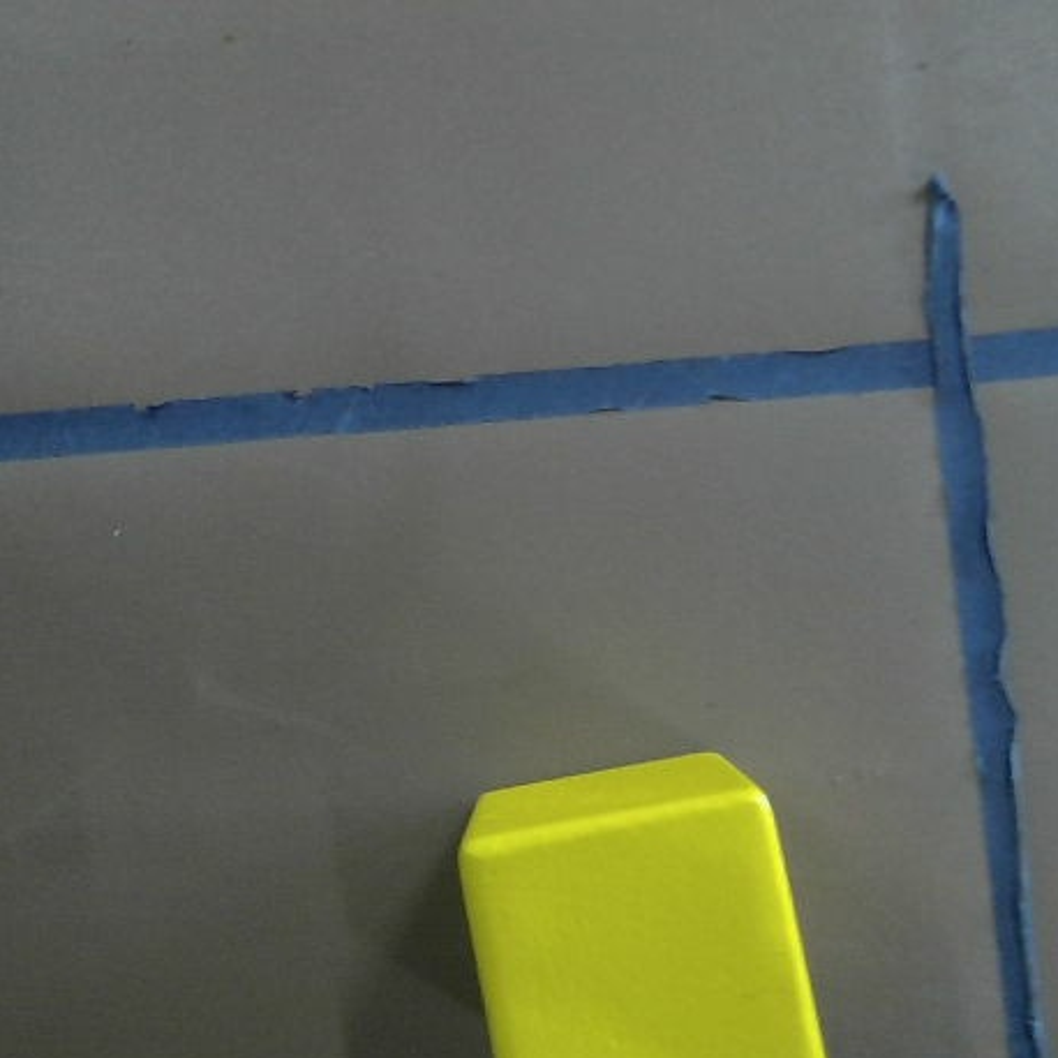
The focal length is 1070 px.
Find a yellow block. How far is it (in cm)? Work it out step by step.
Position in the image: (624, 890)
Edges: (481, 982), (796, 924)
Size in the image = sqrt((796 - 481)**2 + (982 - 924)**2) = 320 px
True size ~ 4.9 cm
Distance = focal length * true size / size in the image = 1070 * 4.9 / 320 = 16.4 cm
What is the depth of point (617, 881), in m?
0.163
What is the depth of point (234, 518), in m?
0.218
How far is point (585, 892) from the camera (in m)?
0.163
